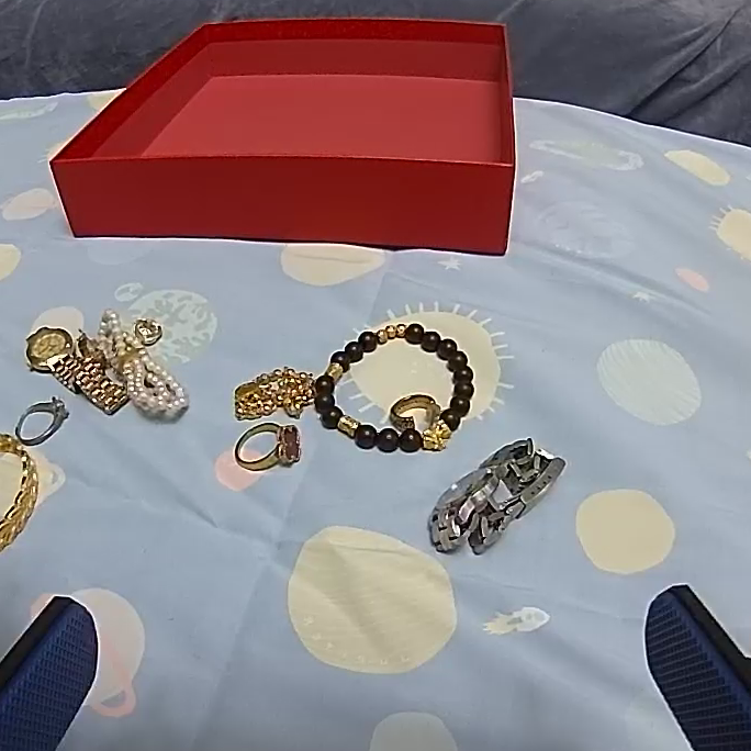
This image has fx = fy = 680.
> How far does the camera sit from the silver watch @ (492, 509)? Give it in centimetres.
about 21.8 cm
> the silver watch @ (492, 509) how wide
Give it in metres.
about 0.023 m
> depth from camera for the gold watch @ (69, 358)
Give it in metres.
about 0.280 m
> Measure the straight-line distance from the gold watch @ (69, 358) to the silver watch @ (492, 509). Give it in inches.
about 7.5 in
